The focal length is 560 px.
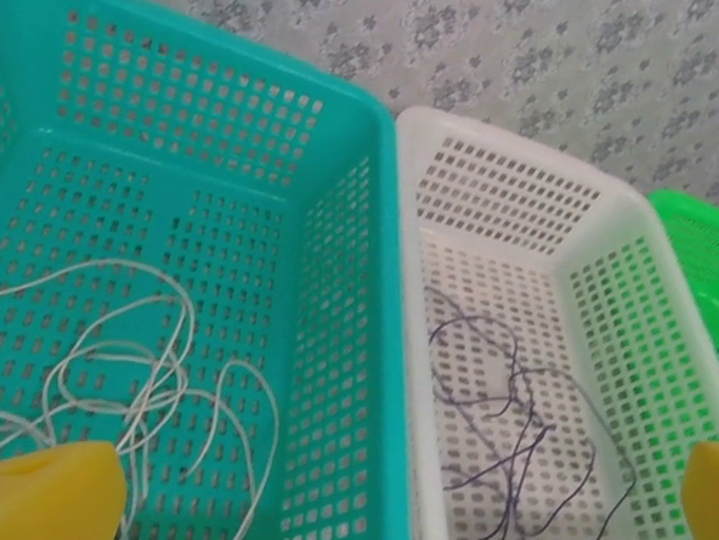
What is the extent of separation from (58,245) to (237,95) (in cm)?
15.0

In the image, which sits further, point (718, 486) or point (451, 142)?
point (451, 142)

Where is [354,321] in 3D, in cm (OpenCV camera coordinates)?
(-0.3, 2.9, 32.4)

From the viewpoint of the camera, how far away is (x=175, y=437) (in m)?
0.323

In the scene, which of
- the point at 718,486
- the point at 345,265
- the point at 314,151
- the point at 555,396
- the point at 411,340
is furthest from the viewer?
the point at 555,396

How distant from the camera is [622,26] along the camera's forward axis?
0.525 metres

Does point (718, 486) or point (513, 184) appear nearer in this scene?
point (718, 486)

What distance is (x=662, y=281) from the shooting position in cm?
45.1

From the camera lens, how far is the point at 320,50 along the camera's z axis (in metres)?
0.522

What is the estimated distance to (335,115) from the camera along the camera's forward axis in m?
0.402

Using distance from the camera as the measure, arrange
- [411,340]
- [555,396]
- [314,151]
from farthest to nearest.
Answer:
[555,396], [314,151], [411,340]

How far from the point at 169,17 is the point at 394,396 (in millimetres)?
270

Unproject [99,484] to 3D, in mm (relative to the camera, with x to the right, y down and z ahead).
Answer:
(-41, 34, 92)

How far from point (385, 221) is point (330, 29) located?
253 mm

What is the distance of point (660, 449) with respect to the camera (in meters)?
0.410

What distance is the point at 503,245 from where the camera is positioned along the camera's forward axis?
0.517 meters

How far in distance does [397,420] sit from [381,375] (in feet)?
0.078

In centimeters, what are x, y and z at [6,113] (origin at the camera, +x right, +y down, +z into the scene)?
(-21.8, -9.7, 35.7)

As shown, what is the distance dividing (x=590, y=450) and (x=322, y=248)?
0.887ft

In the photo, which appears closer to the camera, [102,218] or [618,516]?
[102,218]

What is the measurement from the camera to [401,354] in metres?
0.293

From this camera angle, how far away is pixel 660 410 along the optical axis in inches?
16.61

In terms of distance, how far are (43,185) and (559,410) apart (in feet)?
1.350
